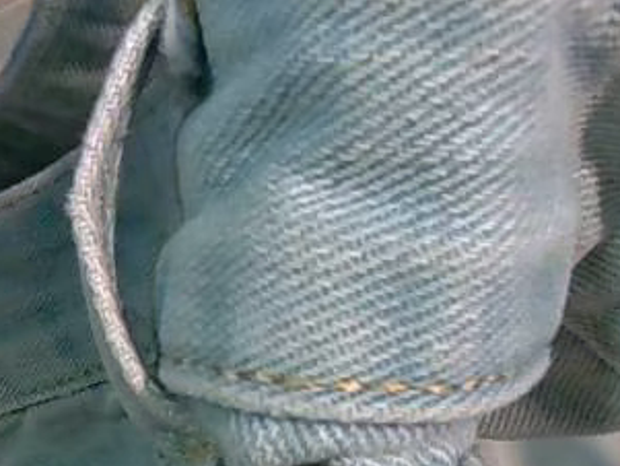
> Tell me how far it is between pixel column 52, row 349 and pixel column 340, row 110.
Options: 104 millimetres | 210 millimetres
104 millimetres
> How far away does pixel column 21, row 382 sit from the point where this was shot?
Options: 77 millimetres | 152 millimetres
152 millimetres
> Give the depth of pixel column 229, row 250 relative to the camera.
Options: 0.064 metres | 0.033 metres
0.064 metres
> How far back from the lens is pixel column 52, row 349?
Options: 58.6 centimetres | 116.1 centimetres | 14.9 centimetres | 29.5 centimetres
14.9 centimetres
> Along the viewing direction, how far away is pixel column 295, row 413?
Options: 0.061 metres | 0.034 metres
0.061 metres
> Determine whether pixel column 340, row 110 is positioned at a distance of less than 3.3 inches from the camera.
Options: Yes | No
Yes
